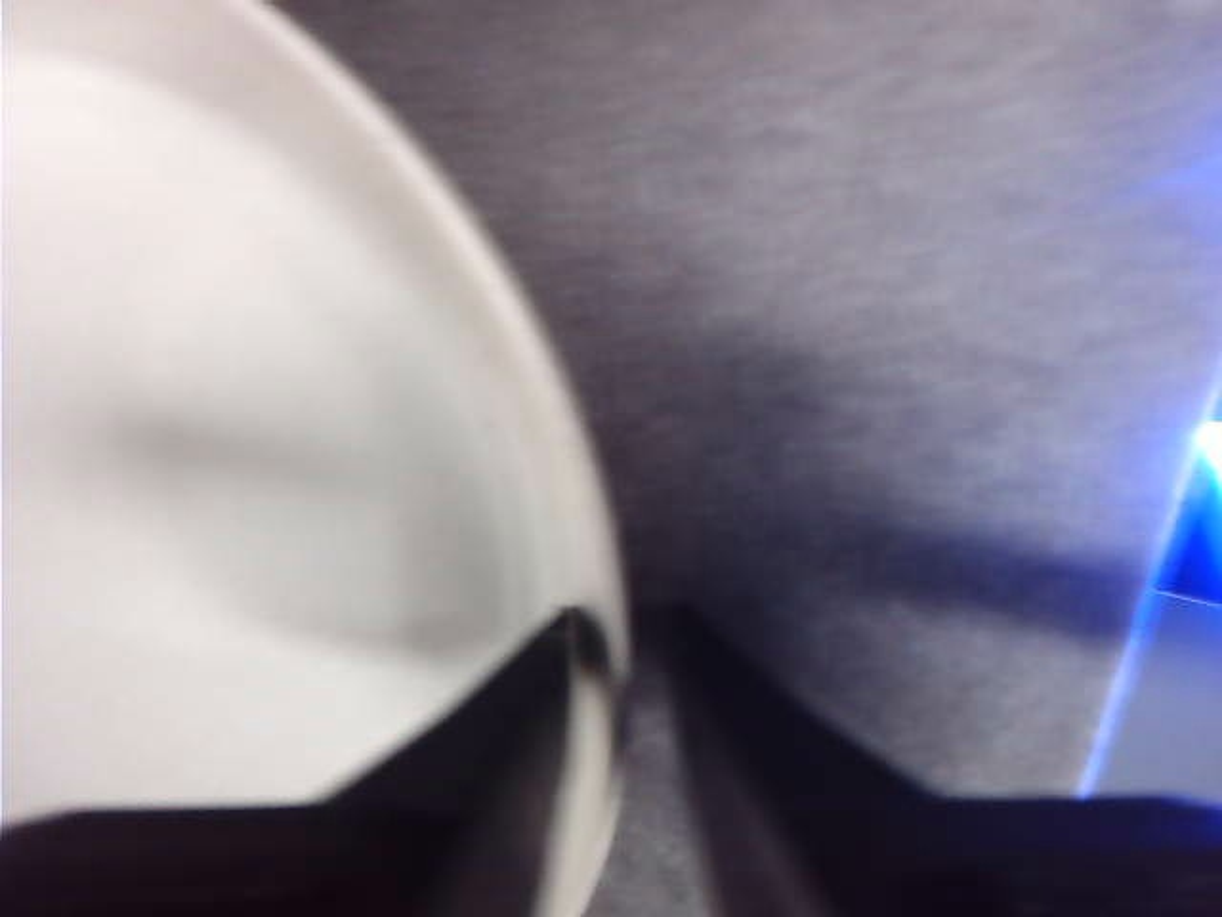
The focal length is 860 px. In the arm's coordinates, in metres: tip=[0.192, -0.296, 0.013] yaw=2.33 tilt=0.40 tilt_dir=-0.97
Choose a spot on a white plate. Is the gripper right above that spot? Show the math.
White plate: at (302, 491)
Spot straight below the gripper: (624, 634)
Offset right in the image ≈ -0.054 m
Offset up in the image ≈ 0.018 m
Image right, in the arm's axes = (cos(yaw), sin(yaw)) = (cos(2.33), sin(2.33)) = (-0.688, 0.725)
Image up, in the arm's axes = (-sin(yaw), cos(yaw)) = (-0.725, -0.688)
Move = offset right × image right + offset up × image up = -0.054 × (-0.688, 0.725) + 0.018 × (-0.725, -0.688) = (0.024, -0.052) m
New position = tip + move = (0.192, -0.296) + (0.024, -0.052) = (0.216, -0.348) m
Length of the move = √(0.024² + (-0.052)²) = 0.057 m
Lined up (within 0.02 m)? 0.057 ≥ 0.02, so no
